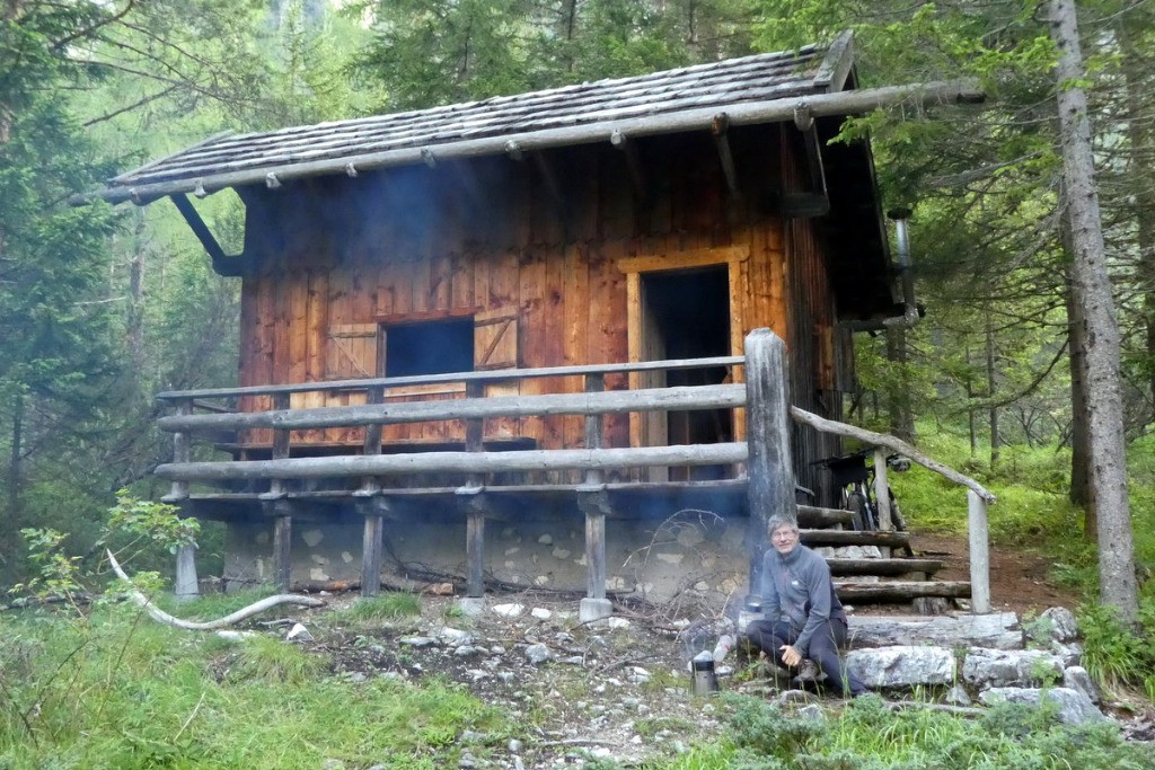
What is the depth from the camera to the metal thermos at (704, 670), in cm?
575.8
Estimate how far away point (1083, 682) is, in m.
5.637
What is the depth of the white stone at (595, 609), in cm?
752.3
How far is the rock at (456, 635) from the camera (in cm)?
702.0
